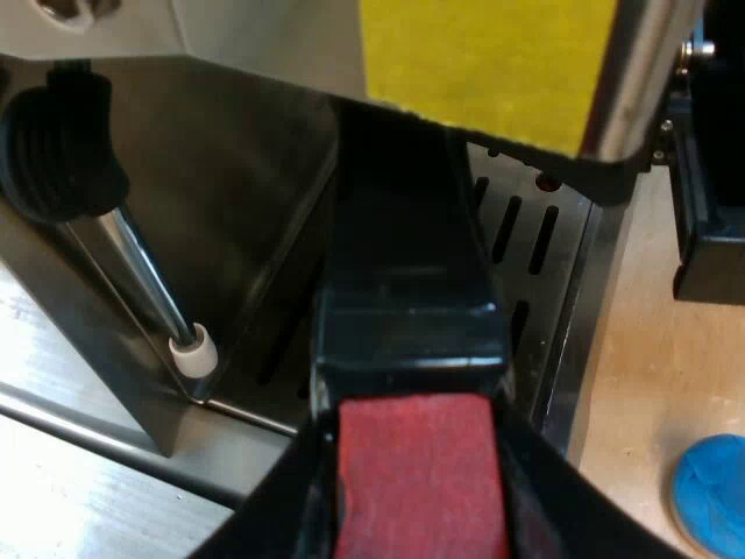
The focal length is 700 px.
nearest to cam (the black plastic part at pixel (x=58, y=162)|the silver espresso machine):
The black plastic part
